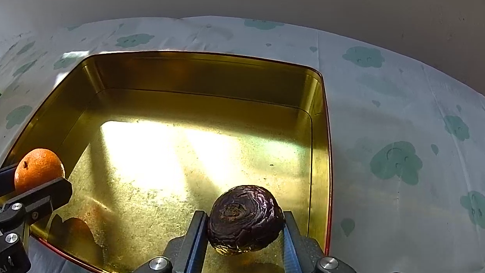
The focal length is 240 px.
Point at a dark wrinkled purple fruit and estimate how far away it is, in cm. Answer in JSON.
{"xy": [245, 224], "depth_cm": 10.0}
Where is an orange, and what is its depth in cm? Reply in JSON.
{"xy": [38, 168], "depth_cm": 11.3}
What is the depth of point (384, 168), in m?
0.182
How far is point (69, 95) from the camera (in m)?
0.188
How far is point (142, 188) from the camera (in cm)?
16.9
